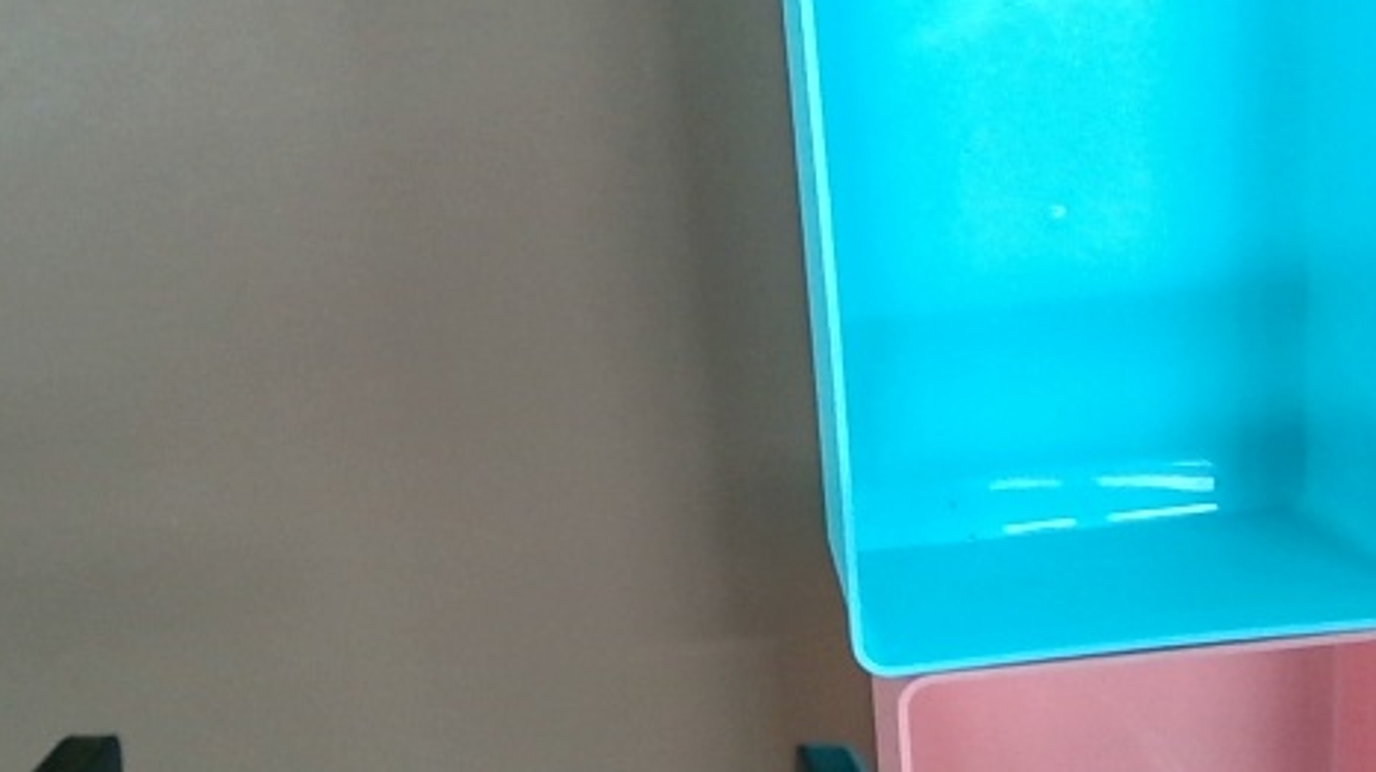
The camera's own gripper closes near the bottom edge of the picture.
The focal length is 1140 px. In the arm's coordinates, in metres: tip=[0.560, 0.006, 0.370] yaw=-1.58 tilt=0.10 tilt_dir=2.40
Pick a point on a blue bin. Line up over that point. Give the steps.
Blue bin: at (1068, 234)
Where the gripper would land: (565, 334)
Error right in the picture ≈ 0.225 m
Error up in the picture ≈ 0.044 m
Picture right, in the arm's axes = (cos(yaw), sin(yaw)) = (cos(-1.58), sin(-1.58)) = (-0.009, -1.000)
Picture up, in the arm's axes = (-sin(yaw), cos(yaw)) = (1.000, -0.009)
Move = error right × picture right + error up × picture up = 0.225 × (-0.009, -1.000) + 0.044 × (1.000, -0.009) = (0.042, -0.225) m
New position = tip + move = (0.560, 0.006) + (0.042, -0.225) = (0.602, -0.219) m
Distance to move = √(0.042² + (-0.225)²) = 0.229 m
Lined up before the move (within 0.02 m)? 0.229 ≥ 0.02, so no
